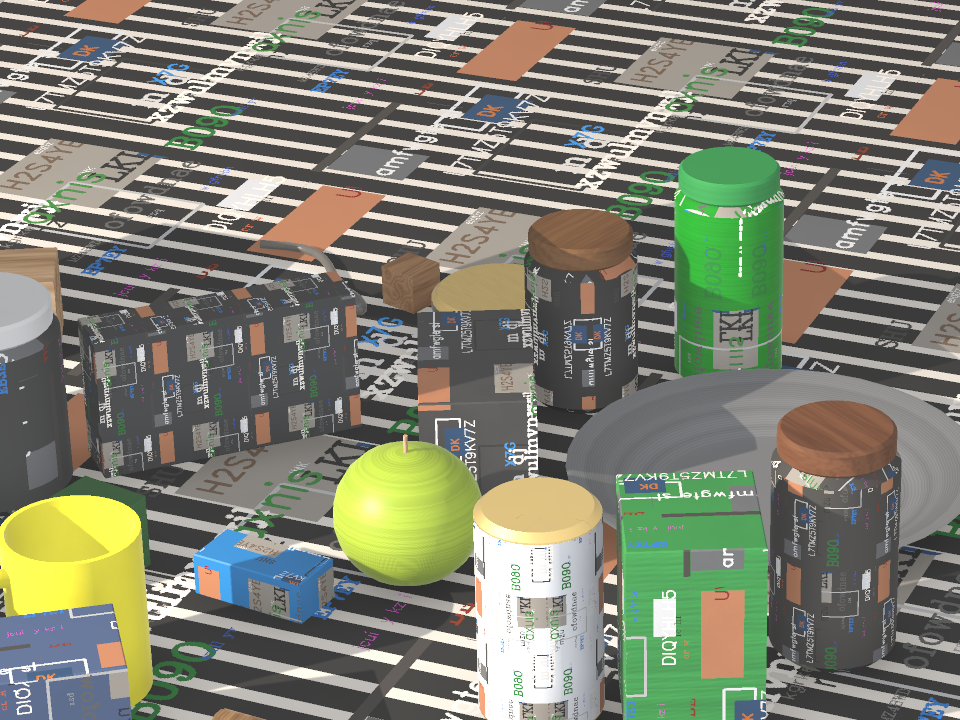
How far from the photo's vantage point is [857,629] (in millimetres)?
1820

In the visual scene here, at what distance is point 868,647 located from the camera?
5.998 feet

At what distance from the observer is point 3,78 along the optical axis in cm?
262.4

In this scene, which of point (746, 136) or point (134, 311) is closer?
point (134, 311)

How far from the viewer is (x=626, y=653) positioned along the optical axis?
1.742m

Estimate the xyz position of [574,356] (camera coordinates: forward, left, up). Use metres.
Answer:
(2.086, -0.057, 0.002)

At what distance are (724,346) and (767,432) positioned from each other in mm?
68

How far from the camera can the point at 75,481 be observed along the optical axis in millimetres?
2049

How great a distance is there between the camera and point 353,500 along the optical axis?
1897 millimetres

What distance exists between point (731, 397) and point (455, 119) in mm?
512

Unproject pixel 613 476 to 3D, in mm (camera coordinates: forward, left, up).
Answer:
(2011, -78, -68)

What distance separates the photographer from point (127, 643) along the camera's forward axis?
71.18 inches

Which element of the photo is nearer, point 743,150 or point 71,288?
point 743,150

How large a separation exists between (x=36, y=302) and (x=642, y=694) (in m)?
0.459

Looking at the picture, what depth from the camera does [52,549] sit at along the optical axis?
1845 millimetres

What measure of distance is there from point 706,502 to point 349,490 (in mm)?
235

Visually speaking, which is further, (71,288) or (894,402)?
(71,288)
